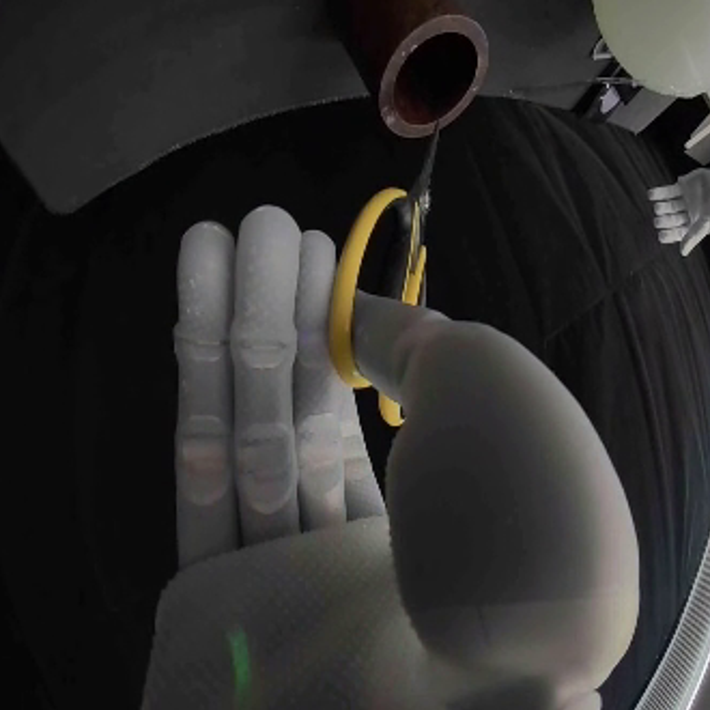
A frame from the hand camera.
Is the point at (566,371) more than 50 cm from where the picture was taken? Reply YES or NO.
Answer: YES
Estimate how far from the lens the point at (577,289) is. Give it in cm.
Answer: It's about 69.6 cm away.
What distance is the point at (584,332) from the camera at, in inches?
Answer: Maybe 26.5 in.
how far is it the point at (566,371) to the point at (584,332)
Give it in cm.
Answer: About 14.0 cm, straight-line.
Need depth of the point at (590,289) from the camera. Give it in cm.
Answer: About 71.1 cm.
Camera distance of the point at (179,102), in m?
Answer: Roughly 0.214 m.
